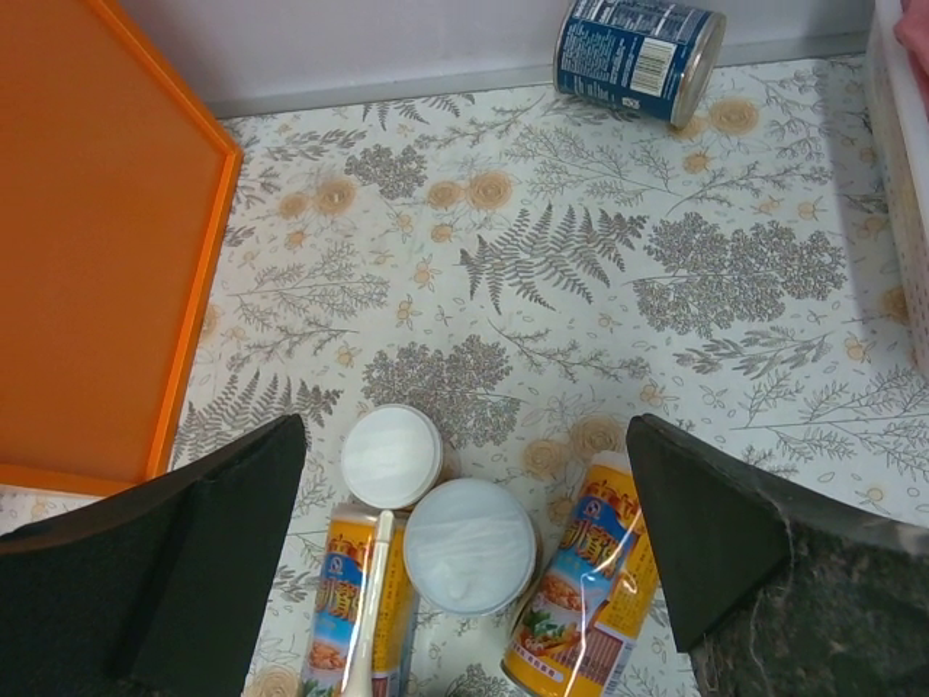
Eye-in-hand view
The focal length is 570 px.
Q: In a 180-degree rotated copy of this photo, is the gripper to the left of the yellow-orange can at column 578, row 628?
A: No
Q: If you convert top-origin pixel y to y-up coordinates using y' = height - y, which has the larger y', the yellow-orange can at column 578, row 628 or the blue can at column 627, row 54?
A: The blue can
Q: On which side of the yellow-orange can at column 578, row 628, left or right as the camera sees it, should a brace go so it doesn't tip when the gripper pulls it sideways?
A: Left
